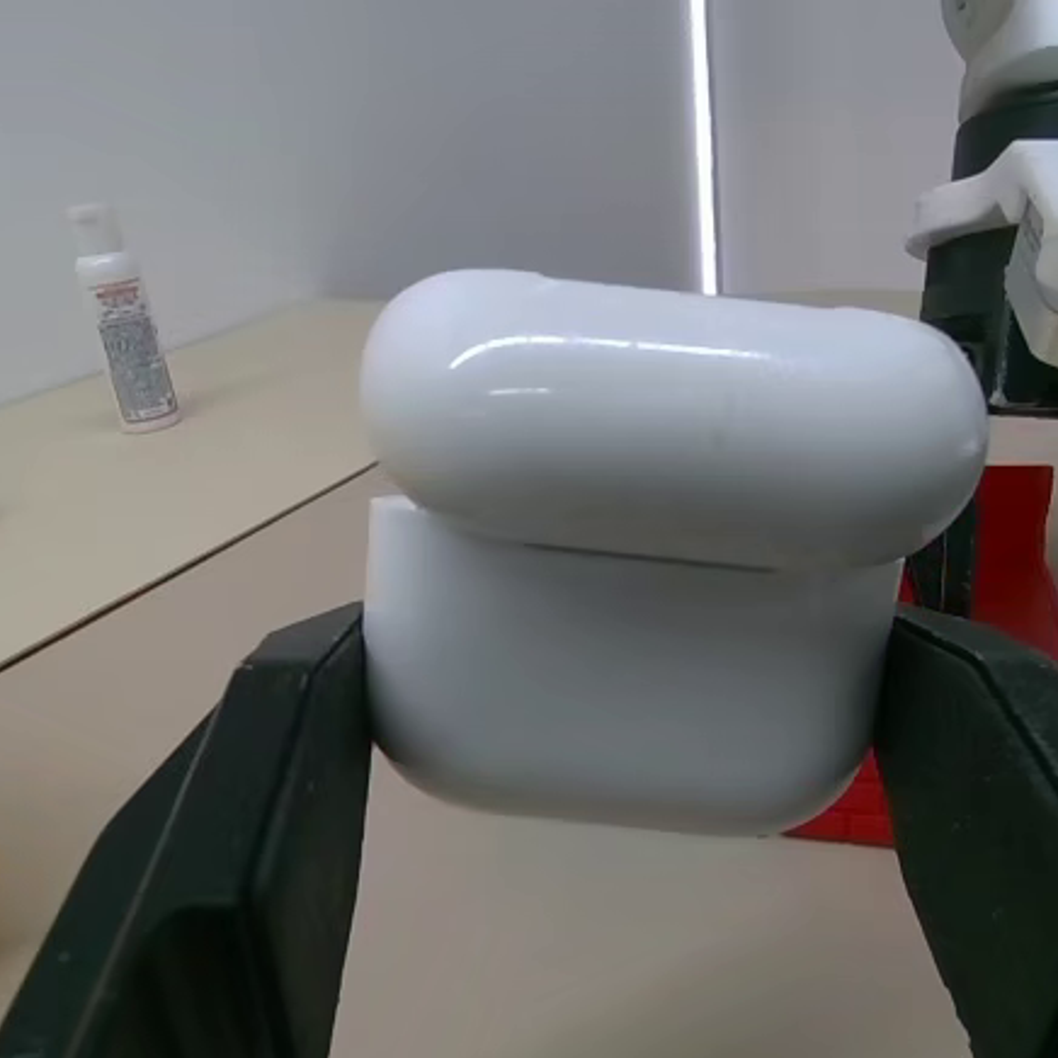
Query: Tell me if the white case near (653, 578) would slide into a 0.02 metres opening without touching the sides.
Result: No
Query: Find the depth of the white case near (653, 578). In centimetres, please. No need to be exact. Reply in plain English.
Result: The white case near (653, 578) has a depth from the camera of 8 centimetres.
